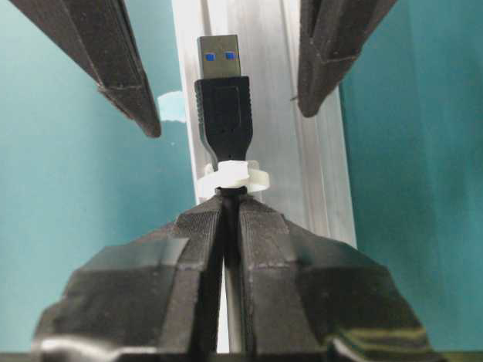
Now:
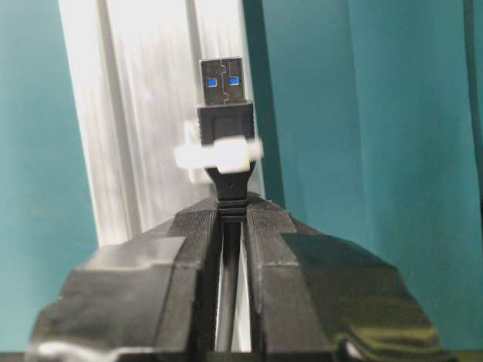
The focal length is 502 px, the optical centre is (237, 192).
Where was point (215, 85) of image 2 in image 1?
moved
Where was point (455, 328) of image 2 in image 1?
[477, 31]
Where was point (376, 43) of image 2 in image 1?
out of view
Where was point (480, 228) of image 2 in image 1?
out of view
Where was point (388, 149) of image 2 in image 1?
out of view
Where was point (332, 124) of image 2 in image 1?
out of view
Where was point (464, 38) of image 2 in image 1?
out of view
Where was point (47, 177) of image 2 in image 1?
out of view
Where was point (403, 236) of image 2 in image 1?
out of view
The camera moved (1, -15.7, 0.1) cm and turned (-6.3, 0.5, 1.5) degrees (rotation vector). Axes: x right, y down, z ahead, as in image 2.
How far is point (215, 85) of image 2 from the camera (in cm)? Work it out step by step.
In image 1: it moved, so can't triangulate
Depth by eye ≈ 13.8 cm
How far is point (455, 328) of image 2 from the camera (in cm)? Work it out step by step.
In image 1: (477, 31)
Lens distortion: small
With the camera's turn undone = (477, 31) rotated by (6.3, -0.5, -1.5) degrees = (477, -38)
Shift in y = -38 - 328 = -366 px
Pixels from centre = -38 - 192 = -230 px
Depth = (focal length × move down - pixels from centre × move ahead) / shift = (502 × (-15.7) - (-230) × 0.1) / (-366) = (-7881.4 - (-23)) / (-366) = -7858.4 / (-366) = 21.5 cm
